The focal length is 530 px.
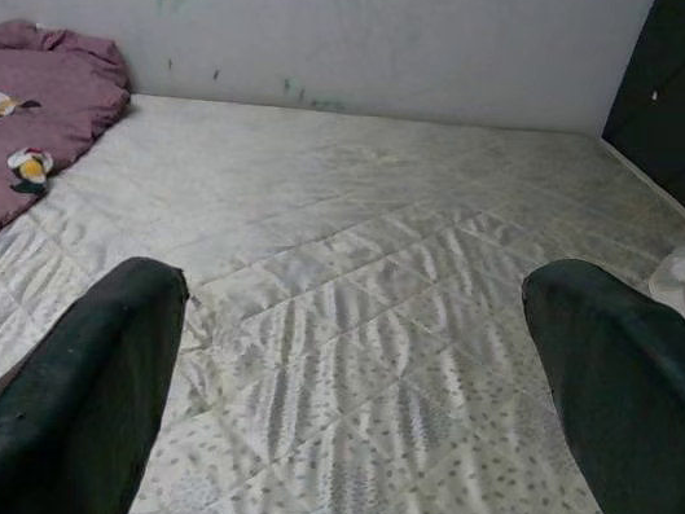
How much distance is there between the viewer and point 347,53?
130.0 cm

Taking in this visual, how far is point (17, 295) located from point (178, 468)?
1.136 ft

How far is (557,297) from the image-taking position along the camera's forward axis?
0.314 ft

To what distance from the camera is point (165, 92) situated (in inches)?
52.84

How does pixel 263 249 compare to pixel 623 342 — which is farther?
pixel 263 249

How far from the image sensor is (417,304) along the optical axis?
74.3 centimetres

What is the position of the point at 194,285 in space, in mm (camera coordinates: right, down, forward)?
(-202, 39, 717)

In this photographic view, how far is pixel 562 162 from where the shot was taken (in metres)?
1.23

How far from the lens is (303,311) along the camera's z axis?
70.1cm

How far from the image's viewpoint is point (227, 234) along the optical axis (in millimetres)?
830

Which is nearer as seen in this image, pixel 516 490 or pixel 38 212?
pixel 516 490

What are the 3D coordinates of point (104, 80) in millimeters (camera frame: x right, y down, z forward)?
(-540, -399, 1165)

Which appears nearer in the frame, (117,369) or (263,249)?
(117,369)

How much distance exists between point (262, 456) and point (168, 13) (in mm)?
1119

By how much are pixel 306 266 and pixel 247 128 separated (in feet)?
1.78

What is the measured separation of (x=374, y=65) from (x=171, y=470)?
43.02 inches

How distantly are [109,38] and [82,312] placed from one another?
142.0 cm

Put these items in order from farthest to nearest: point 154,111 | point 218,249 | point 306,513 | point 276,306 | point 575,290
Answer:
point 154,111 > point 218,249 > point 276,306 > point 306,513 > point 575,290

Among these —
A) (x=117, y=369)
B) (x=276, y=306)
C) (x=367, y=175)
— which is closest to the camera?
(x=117, y=369)

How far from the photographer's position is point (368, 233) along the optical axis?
2.897ft

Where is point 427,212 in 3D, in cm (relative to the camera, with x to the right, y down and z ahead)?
(15.3, -8.0, 96.7)

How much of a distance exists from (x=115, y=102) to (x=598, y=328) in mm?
1243

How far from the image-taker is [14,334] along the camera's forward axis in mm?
608
